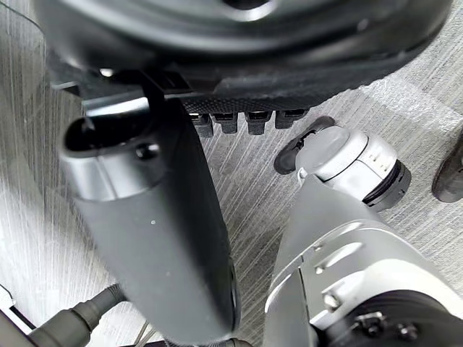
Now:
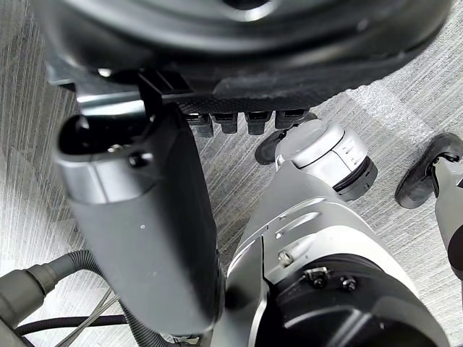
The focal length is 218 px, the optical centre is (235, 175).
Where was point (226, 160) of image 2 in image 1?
[245, 174]
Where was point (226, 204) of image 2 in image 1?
[250, 217]
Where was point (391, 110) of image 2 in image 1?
[414, 102]
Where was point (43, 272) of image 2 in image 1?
[87, 309]
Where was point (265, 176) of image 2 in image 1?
[288, 185]
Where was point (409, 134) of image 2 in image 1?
[437, 123]
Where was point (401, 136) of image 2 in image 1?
[429, 127]
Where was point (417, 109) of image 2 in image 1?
[442, 97]
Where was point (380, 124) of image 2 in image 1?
[403, 118]
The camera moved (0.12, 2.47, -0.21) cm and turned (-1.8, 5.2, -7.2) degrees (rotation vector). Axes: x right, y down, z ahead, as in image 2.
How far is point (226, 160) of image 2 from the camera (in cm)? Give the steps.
In image 1: (245, 174)
Lens distortion: small
Without the rotation = (245, 174) rotated by (1.8, -5.2, 7.2) degrees = (226, 167)
Parallax in y = 167 - 160 = 7 px, too small to triangulate
Depth ≈ 70.1 cm
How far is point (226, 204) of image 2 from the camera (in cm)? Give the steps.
In image 1: (250, 217)
Lens distortion: small
Without the rotation = (250, 217) rotated by (1.8, -5.2, 7.2) degrees = (225, 210)
Parallax in y = 210 - 204 = 6 px, too small to triangulate
Depth ≈ 77.7 cm
